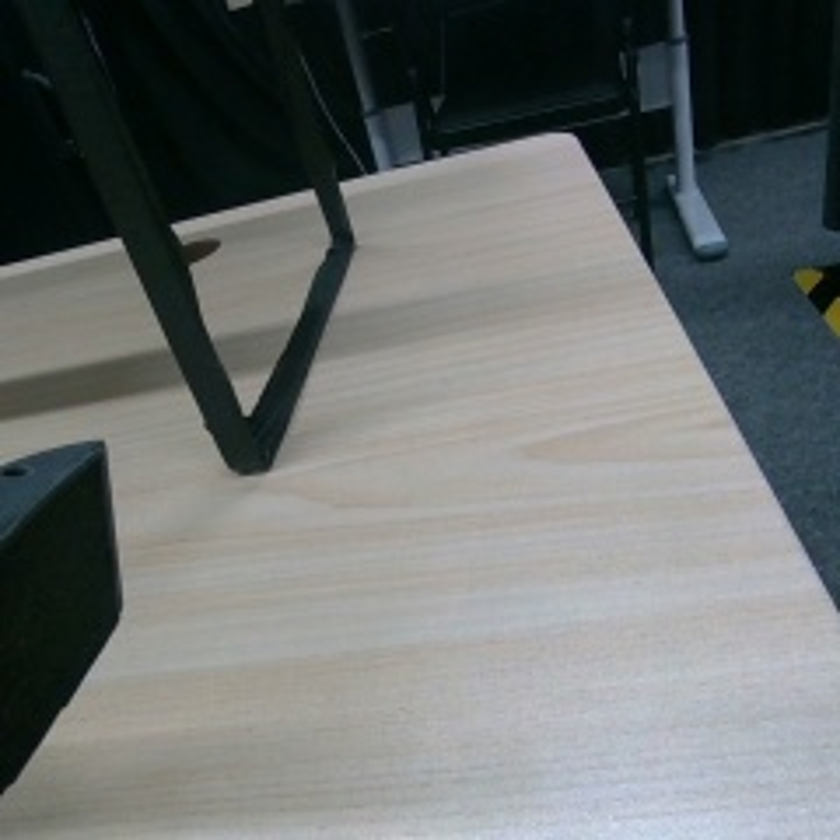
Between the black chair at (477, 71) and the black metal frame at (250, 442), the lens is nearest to the black metal frame.
